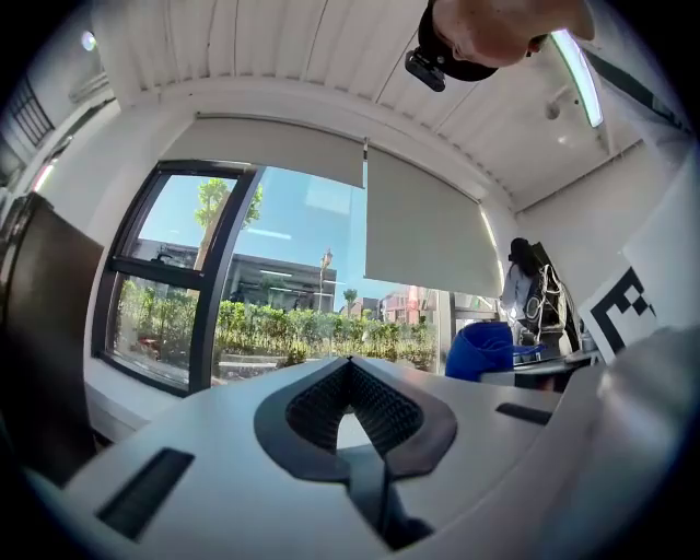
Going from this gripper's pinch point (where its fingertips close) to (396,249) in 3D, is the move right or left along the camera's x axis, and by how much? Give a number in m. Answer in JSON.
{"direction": "right", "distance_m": 0.342}

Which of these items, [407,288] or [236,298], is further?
[407,288]

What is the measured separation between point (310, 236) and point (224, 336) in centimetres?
81.2

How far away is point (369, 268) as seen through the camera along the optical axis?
1047mm

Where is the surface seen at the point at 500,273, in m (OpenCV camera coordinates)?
(1.884, -0.040, 1.618)

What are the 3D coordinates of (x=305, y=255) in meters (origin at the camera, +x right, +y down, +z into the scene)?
(-0.272, -0.142, 1.045)

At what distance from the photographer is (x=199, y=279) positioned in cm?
73.9

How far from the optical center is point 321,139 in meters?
1.20

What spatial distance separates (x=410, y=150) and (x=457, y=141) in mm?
729

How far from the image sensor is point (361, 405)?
0.09 m

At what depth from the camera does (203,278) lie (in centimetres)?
74.4

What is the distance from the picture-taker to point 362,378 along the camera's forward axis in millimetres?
94

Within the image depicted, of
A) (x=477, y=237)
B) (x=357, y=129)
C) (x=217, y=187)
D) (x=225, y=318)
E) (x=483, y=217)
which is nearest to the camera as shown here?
(x=225, y=318)

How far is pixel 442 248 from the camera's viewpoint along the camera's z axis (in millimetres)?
1331

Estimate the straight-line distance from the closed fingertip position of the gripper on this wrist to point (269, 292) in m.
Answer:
0.94

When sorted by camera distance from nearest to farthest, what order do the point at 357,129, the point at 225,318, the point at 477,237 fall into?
the point at 225,318 < the point at 357,129 < the point at 477,237

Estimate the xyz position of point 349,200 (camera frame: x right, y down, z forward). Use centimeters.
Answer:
(1.3, -61.3, 125.1)

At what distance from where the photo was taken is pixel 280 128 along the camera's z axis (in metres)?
1.10

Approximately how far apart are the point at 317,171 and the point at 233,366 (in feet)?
4.57

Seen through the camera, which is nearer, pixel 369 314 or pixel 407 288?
pixel 369 314

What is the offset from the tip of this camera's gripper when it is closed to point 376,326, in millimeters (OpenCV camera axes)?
(194, 291, 1009)

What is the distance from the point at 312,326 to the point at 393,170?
152.3cm

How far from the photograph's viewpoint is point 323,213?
3.778 feet

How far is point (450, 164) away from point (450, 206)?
535 mm

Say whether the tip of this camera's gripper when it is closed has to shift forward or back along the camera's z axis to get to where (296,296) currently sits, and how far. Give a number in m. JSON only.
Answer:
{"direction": "forward", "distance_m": 0.869}

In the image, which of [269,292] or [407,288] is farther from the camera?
[407,288]

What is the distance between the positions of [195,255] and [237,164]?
2.367ft
